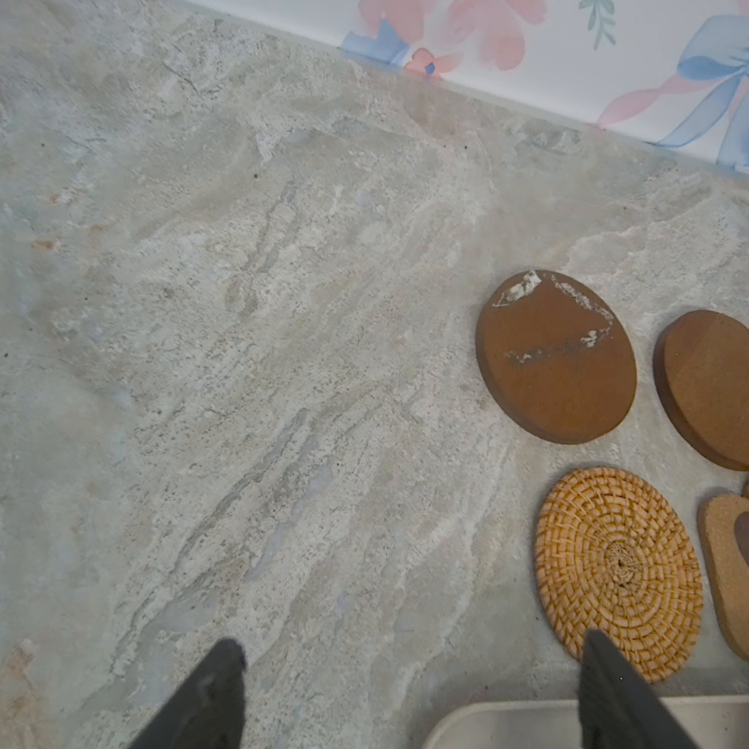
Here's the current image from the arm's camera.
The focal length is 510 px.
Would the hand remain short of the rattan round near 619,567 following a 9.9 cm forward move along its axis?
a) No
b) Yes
b)

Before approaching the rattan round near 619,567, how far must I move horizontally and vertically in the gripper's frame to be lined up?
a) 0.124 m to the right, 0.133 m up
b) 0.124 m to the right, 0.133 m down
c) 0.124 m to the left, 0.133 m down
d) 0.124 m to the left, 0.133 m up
b)

